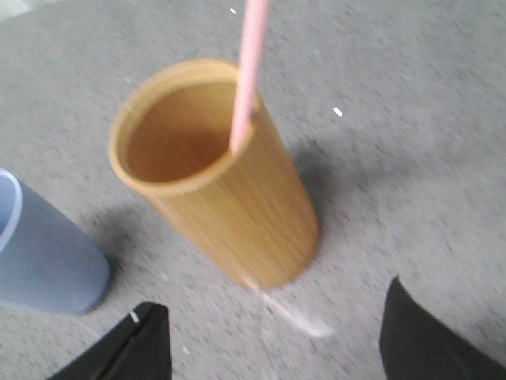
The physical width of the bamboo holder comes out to 71 millimeters.
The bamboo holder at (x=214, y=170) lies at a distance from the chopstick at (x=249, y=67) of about 47 millimeters.
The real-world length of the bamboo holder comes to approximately 150 millimeters.
